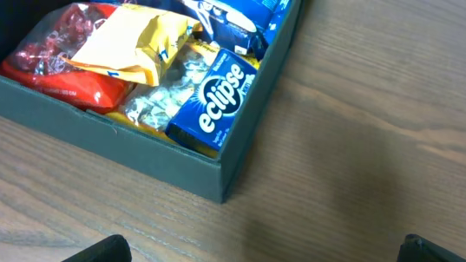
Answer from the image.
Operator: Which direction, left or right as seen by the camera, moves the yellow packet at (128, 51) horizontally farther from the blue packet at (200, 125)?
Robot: left
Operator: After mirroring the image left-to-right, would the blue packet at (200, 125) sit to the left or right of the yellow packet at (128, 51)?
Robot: left
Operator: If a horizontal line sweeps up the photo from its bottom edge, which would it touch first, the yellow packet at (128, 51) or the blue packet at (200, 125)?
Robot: the blue packet
